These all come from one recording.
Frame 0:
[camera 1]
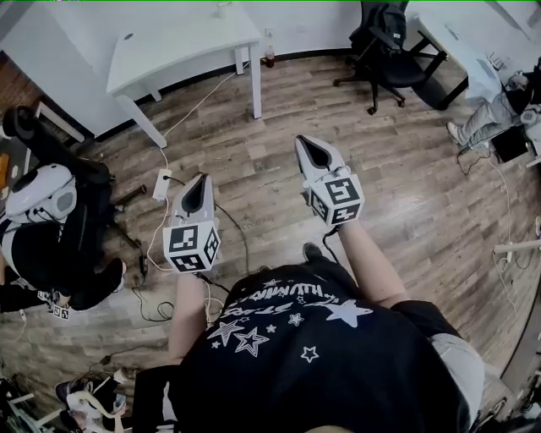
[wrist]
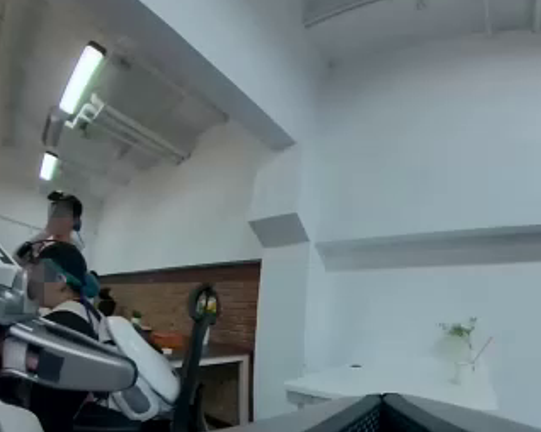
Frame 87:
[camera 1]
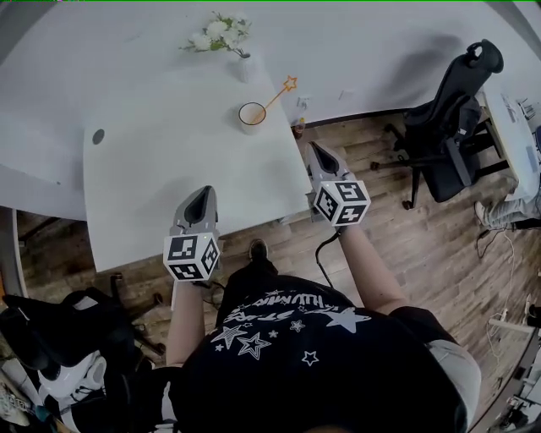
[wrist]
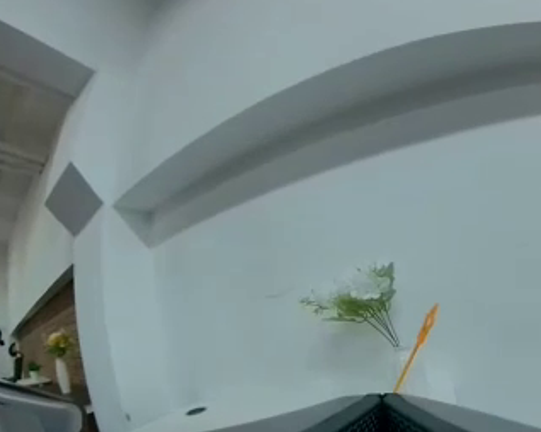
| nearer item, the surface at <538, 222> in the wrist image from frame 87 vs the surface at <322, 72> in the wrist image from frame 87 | The surface at <538, 222> in the wrist image from frame 87 |
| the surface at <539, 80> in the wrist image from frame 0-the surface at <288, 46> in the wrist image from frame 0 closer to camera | The surface at <539, 80> in the wrist image from frame 0 |
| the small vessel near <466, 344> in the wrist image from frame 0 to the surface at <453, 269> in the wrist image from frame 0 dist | 0.40 m |
